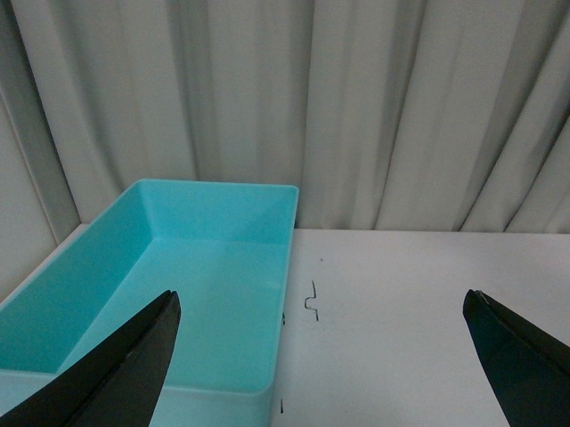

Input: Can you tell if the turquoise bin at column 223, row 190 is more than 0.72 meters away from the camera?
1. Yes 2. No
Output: 2
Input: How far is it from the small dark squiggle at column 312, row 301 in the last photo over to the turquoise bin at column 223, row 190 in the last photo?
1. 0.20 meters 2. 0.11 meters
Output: 1
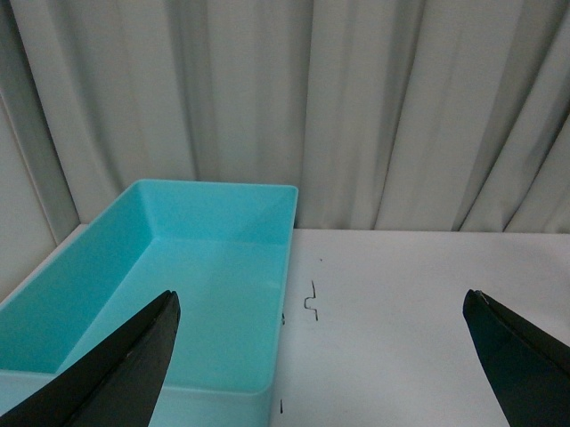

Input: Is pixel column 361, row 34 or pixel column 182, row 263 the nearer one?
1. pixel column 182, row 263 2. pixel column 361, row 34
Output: 2
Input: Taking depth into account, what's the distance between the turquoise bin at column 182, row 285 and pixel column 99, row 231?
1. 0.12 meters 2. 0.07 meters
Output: 1
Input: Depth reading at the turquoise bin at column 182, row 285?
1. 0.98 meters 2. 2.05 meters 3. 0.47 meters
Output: 3
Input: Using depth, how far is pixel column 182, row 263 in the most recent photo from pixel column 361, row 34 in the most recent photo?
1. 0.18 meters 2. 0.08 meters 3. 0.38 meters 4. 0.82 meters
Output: 3
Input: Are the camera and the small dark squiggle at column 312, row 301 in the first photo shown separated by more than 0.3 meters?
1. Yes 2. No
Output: 1
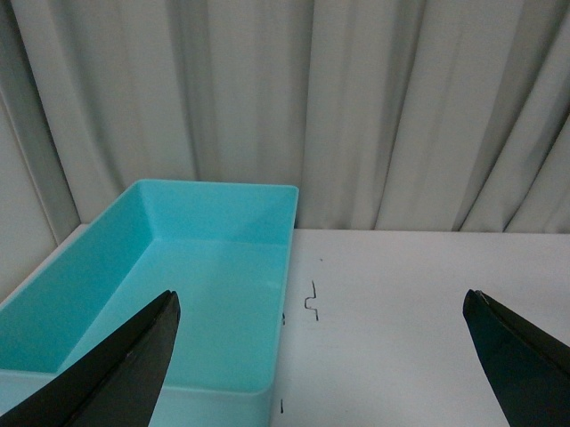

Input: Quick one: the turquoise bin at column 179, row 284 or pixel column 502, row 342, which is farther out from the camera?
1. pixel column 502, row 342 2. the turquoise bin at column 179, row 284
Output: 2
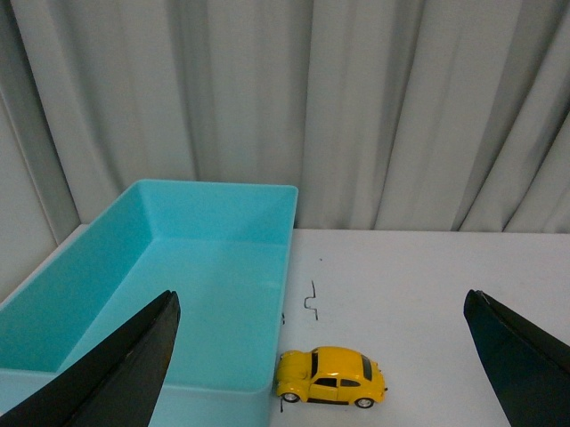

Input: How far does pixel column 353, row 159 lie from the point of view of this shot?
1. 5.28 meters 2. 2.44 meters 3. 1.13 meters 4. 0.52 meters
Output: 4
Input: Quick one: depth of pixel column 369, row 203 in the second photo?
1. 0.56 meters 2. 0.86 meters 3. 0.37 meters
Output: 1
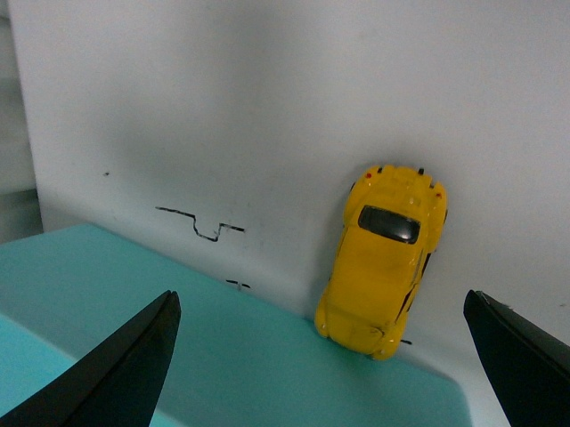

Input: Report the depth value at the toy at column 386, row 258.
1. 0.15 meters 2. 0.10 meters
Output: 1
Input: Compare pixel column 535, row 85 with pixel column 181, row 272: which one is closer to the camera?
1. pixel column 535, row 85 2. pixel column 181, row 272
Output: 1
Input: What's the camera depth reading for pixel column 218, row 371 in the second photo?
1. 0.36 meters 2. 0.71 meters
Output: 1
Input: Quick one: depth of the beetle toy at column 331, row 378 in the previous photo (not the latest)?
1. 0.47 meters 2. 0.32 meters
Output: 2
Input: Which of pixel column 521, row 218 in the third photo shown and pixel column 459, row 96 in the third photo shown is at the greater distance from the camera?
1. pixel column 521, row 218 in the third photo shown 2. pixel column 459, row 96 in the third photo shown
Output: 1
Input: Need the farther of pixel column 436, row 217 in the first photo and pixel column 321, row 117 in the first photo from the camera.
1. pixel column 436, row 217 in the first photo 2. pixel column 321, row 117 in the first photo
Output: 1
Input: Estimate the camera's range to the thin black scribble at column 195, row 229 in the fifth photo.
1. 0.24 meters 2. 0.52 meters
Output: 1
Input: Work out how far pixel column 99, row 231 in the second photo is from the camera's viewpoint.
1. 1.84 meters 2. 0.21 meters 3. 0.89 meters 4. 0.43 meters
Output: 4
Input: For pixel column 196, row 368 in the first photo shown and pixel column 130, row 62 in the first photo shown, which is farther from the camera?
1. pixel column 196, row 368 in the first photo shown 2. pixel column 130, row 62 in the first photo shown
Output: 2
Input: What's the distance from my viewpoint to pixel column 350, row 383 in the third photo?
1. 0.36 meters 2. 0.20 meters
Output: 1
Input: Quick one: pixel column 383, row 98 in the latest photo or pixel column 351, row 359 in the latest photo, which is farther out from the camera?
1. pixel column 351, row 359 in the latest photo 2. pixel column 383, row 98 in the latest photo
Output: 1
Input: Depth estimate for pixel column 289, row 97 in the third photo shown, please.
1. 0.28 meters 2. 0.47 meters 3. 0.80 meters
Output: 2
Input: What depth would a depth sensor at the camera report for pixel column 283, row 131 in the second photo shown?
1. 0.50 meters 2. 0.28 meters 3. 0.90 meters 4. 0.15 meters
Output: 1
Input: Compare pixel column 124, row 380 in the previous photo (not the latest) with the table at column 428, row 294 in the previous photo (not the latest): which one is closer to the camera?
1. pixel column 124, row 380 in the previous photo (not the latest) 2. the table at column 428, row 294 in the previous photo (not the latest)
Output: 1
